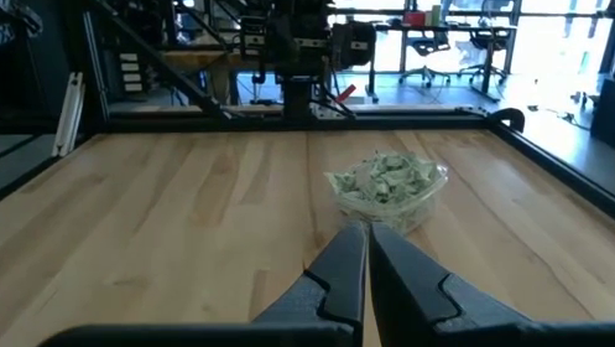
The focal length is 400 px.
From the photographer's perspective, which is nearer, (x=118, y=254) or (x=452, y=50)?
(x=118, y=254)

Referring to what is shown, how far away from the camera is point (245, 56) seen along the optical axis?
1.791 feet

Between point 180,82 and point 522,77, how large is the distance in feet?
15.998

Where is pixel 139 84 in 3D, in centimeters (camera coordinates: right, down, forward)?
(-75.7, -40.0, 188.0)

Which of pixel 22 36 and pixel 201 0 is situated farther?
pixel 201 0

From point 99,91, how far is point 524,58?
4867mm

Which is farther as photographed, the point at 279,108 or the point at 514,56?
the point at 514,56

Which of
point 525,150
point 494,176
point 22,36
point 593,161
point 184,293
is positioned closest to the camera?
point 184,293

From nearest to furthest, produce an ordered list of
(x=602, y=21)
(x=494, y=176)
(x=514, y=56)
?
(x=494, y=176)
(x=602, y=21)
(x=514, y=56)

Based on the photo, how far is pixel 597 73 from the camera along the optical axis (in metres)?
4.033

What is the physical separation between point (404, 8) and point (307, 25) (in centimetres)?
430.2

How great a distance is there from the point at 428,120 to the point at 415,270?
719 millimetres

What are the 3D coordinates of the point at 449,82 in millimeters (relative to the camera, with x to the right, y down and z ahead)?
(1709, -1090, 4734)

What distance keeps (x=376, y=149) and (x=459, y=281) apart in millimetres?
594

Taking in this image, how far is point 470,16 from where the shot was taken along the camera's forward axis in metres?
4.351

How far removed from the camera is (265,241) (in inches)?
16.34

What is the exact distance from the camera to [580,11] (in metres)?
4.127

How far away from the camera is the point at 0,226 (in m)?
0.451

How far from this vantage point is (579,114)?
355.3 cm

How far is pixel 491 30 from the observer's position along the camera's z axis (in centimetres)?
430.7

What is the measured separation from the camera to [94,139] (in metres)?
0.721

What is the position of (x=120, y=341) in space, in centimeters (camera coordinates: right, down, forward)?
(-1.6, 1.4, 3.5)

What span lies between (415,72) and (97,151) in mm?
4421
